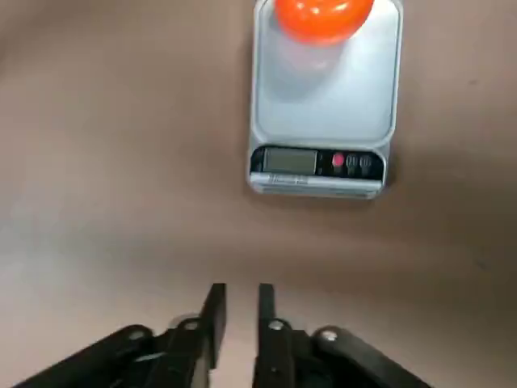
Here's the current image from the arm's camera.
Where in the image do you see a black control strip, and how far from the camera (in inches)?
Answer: <315, 162>, 13.1 in
